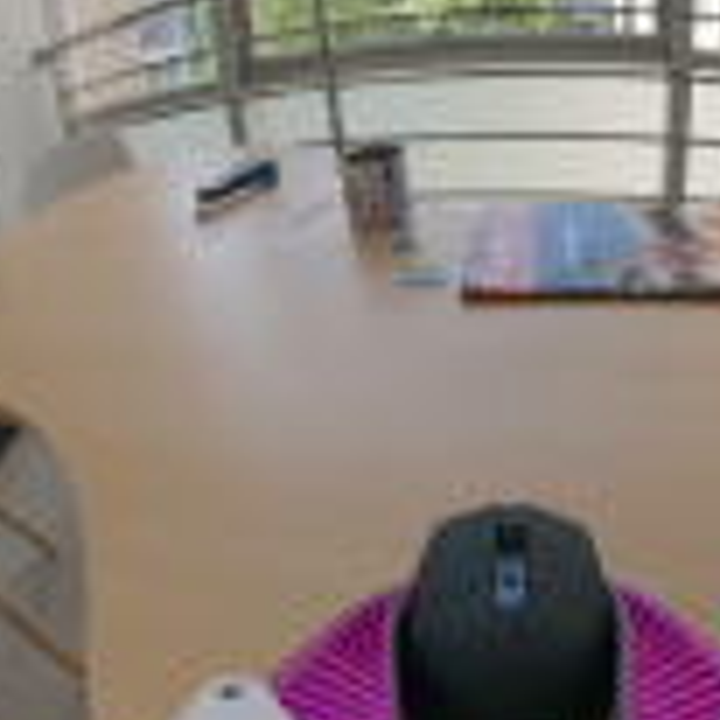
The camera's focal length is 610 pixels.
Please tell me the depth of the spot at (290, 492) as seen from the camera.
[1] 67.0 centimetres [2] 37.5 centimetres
[2] 37.5 centimetres
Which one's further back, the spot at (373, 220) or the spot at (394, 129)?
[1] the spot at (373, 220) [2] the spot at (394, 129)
[2] the spot at (394, 129)
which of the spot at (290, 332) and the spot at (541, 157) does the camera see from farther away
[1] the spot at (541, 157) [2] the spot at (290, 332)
[1] the spot at (541, 157)
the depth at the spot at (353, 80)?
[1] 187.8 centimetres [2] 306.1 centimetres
[1] 187.8 centimetres
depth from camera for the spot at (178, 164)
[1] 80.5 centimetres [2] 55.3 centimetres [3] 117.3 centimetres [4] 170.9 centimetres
[3] 117.3 centimetres
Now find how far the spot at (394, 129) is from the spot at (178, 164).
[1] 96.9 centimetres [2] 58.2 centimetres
[1] 96.9 centimetres
